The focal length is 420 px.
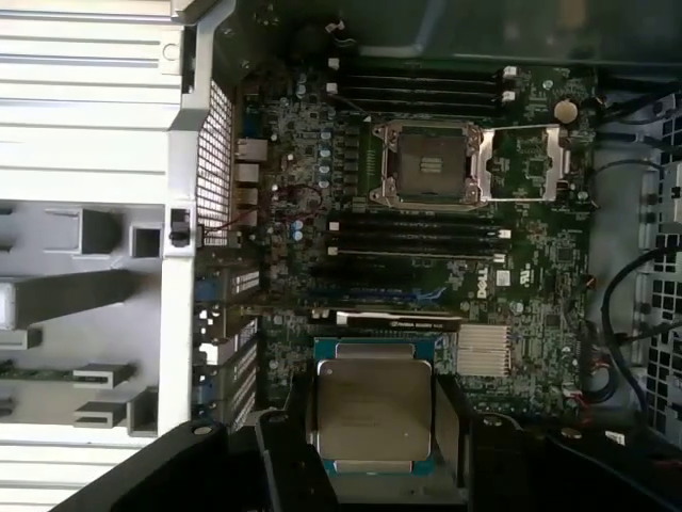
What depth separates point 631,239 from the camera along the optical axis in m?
0.383

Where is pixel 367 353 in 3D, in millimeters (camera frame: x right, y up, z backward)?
(9, -35, -159)

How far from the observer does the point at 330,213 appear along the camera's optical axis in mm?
364

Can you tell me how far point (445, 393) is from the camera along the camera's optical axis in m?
0.142

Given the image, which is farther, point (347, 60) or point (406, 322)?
point (347, 60)

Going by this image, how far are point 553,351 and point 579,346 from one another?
0.073 feet

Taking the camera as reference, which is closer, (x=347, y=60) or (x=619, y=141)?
(x=347, y=60)

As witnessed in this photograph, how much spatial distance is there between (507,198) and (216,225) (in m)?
0.231

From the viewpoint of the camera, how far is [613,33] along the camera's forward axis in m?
0.313

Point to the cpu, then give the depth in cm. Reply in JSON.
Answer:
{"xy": [373, 410], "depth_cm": 15.7}

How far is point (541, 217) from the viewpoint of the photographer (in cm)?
36.7

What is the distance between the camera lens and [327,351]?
0.161 metres

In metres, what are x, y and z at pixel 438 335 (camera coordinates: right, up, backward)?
(0.085, -0.065, -0.369)

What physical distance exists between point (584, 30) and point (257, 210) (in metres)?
0.287

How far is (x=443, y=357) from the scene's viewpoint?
1.215ft

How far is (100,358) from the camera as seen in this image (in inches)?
15.25

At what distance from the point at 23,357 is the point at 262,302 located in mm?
255

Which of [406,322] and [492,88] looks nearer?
[406,322]
